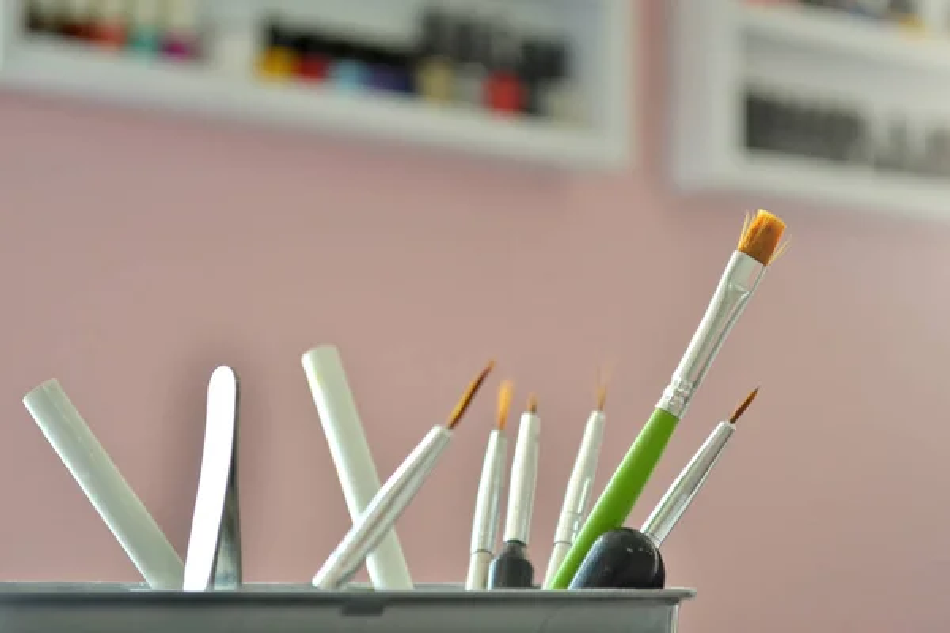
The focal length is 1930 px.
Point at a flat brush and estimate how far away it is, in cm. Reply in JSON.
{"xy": [681, 385], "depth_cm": 43.5}
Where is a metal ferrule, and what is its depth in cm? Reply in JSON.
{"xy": [713, 331], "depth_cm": 44.1}
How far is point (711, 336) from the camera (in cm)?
44.1
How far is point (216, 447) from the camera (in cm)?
40.8
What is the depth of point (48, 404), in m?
0.418
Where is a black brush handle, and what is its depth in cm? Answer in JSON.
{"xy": [621, 562], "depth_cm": 41.6}
